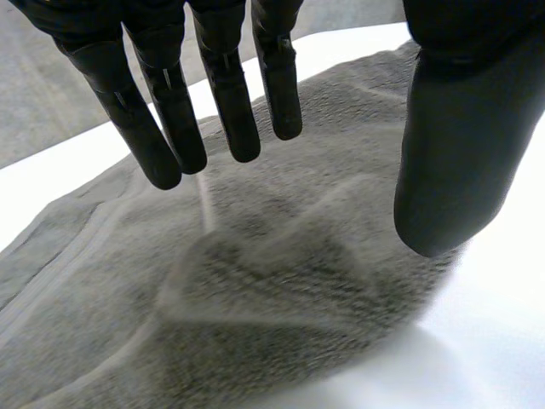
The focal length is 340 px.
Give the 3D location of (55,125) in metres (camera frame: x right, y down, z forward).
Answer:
(-0.384, -0.144, 0.585)

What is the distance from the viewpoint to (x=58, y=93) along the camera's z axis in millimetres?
574

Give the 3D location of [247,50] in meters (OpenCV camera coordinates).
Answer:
(-0.062, -0.372, 0.791)

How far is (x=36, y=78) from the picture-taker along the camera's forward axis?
54.9cm

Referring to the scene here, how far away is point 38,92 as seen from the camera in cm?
55.7

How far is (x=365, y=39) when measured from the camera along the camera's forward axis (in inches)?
24.62

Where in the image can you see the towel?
(256,282)

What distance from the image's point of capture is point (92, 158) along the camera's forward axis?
18.14 inches

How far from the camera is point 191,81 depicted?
722mm

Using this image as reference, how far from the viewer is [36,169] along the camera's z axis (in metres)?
0.496

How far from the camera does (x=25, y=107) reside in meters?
0.551
